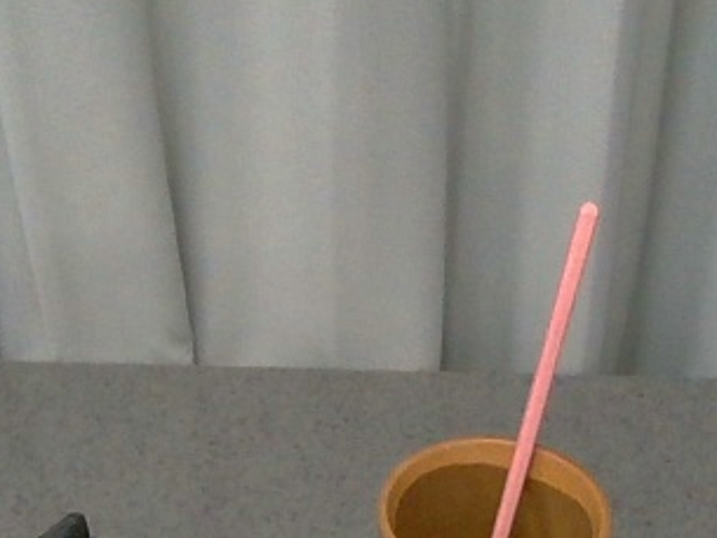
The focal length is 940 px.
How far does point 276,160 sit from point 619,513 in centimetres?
29.7

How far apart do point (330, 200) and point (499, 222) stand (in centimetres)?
12.1

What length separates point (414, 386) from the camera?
624 millimetres

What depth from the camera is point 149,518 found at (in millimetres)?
513

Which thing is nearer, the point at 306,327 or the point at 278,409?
the point at 278,409

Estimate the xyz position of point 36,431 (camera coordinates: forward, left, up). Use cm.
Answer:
(58.4, 20.1, -10.2)

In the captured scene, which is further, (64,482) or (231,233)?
(231,233)

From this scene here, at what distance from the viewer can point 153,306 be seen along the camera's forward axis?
632 mm

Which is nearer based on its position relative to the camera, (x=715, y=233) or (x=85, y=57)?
(x=85, y=57)

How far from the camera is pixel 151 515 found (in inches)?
20.27

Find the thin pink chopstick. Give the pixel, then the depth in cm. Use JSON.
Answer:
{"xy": [541, 388], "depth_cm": 35.1}

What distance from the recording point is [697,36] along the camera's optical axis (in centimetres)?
58.2

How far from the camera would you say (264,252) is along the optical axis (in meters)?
0.630

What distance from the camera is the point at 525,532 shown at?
14.19 inches

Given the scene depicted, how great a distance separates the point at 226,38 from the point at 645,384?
1.157 feet

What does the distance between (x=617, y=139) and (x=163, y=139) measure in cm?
28.2

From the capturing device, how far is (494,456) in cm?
36.2

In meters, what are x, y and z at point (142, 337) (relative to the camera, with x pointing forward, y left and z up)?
(0.644, 0.148, -0.047)
